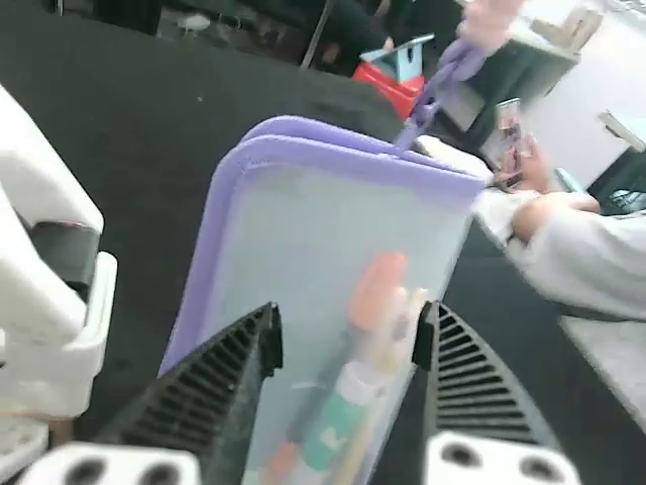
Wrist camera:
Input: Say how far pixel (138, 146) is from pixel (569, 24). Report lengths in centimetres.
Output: The real-world distance between pixel (138, 146) and pixel (569, 24) is approximately 256.7 cm.
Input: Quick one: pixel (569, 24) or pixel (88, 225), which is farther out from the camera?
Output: Of the pair pixel (88, 225) and pixel (569, 24), the one farther out is pixel (569, 24).
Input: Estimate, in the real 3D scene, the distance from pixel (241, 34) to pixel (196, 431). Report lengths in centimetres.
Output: The straight-line distance between pixel (241, 34) and pixel (196, 431) is 239.8 cm.
